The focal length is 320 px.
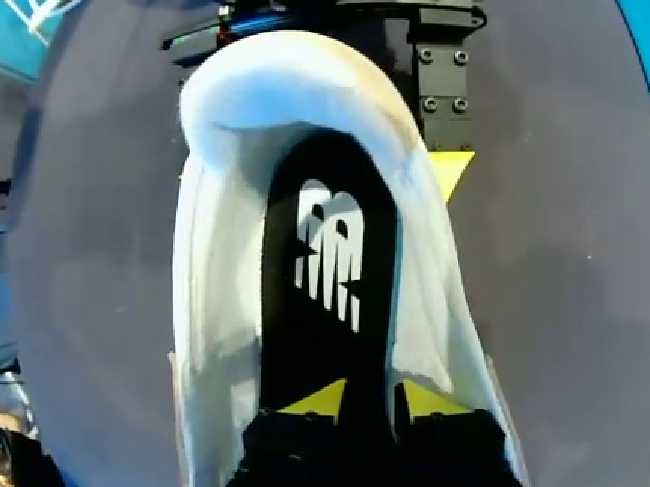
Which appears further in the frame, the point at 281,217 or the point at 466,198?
the point at 466,198

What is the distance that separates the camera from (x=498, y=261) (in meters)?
0.156

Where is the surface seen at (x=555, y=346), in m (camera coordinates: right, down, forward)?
(0.139, 0.062, 0.149)

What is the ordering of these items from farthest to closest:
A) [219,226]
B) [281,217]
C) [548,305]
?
[548,305] → [281,217] → [219,226]

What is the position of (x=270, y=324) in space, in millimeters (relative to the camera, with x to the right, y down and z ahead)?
(-23, 33, 126)

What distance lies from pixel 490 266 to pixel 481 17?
12.7 cm

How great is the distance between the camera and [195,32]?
0.349ft

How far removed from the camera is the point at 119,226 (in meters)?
0.191

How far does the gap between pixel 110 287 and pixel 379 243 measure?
19.5 centimetres

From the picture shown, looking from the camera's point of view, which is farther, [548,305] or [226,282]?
[548,305]

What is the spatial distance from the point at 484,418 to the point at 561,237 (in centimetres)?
13.5

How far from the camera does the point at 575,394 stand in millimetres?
145

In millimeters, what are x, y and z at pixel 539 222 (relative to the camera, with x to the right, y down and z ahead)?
(121, -14, 152)

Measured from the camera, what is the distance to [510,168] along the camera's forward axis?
155 millimetres

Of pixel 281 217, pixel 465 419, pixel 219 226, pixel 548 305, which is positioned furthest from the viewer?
pixel 548 305

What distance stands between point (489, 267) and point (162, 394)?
229mm

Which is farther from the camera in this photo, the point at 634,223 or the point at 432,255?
the point at 634,223

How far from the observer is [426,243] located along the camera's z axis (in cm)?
8.0

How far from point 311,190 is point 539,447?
220 millimetres

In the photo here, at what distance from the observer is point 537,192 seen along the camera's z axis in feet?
0.500

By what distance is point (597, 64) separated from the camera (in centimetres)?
14.2

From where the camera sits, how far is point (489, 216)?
0.157m

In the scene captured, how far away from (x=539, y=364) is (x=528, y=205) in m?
0.097
